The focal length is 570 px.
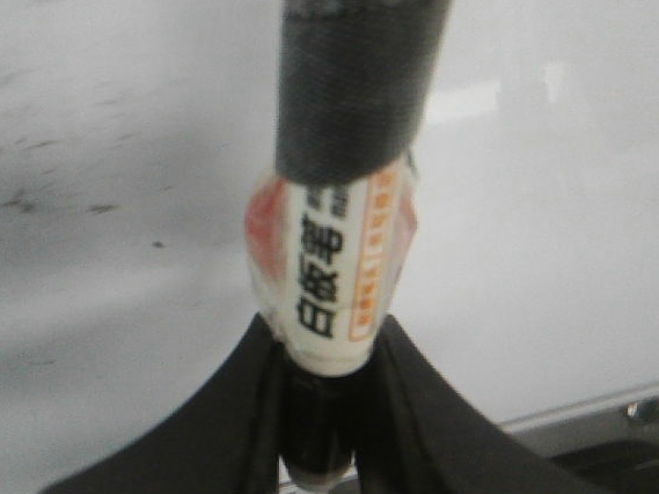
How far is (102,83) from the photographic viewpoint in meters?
0.13

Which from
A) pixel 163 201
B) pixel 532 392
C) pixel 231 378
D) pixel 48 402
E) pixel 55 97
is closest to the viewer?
pixel 231 378

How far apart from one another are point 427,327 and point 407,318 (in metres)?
0.01

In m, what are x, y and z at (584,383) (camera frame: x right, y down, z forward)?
(0.139, 0.074, 0.315)

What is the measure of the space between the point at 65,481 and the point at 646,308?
0.27 m

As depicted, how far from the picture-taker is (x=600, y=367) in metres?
0.30

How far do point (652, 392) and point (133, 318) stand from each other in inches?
10.93

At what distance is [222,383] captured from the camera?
0.294ft

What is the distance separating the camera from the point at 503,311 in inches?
9.82

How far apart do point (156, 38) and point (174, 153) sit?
1.24 inches

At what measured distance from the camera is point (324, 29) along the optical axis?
0.07 m

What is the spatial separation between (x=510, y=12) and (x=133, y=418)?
208 mm

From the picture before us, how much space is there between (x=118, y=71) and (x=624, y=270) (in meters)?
0.21

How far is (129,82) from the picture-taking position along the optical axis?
12.9 cm

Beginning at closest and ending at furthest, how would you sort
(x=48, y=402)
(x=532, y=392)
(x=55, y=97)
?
(x=55, y=97) < (x=48, y=402) < (x=532, y=392)

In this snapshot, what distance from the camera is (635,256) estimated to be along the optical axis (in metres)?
0.23

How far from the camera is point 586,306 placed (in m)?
0.26

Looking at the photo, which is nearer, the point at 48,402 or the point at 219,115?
the point at 219,115

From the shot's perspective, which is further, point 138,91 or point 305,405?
point 138,91

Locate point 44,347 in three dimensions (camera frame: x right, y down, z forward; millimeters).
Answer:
(-95, 33, 192)

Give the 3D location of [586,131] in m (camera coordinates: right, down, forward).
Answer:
(0.079, -0.036, 0.175)

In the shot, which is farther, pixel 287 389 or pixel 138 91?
pixel 138 91

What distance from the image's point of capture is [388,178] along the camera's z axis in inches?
3.03
